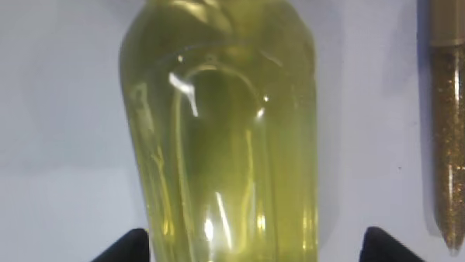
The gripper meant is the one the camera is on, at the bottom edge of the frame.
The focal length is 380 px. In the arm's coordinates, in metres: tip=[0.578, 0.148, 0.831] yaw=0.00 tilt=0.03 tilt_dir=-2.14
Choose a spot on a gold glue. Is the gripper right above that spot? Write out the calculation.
Gold glue: pixel (450, 136)
Where the gripper would land: (256, 169)
Error right in the image ≈ 0.083 m
Error up in the image ≈ 0.020 m
Image right, in the arm's axes = (cos(yaw), sin(yaw)) = (cos(0.00), sin(0.00)) = (1.000, 0.000)
Image up, in the arm's axes = (-sin(yaw), cos(yaw)) = (0.000, 1.000)
Move = error right · image right + error up · image up = 0.083 · (1.000, 0.000) + 0.020 · (0.000, 1.000) = (0.083, 0.020) m
Goal = tip + move = (0.578, 0.148) + (0.083, 0.020) = (0.661, 0.168) m
Length of the move = √(0.083² + 0.020²) = 0.085 m
Lined up (within 0.02 m)? 0.085 ≥ 0.02, so no
